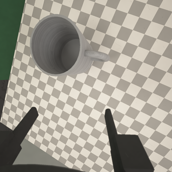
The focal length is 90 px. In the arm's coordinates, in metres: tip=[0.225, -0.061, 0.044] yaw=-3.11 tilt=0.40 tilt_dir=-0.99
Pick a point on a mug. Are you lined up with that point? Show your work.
Mug: at (62, 47)
Where the gripper would land: (92, 88)
Gap right in the picture ≈ -0.073 m
Gap up in the picture ≈ 0.092 m
Picture right, in the arm's axes = (cos(yaw), sin(yaw)) = (cos(-3.11), sin(-3.11)) = (-1.000, -0.032)
Picture up, in the arm's axes = (-sin(yaw), cos(yaw)) = (0.032, -1.000)
Move = gap right × picture right + gap up × picture up = -0.073 × (-1.000, -0.032) + 0.092 × (0.032, -1.000) = (0.076, -0.090) m
New position = tip + move = (0.225, -0.061) + (0.076, -0.090) = (0.301, -0.151) m
Length of the move = √(0.076² + (-0.090)²) = 0.118 m
Lined up (within 0.02 m)? 0.118 ≥ 0.02, so no
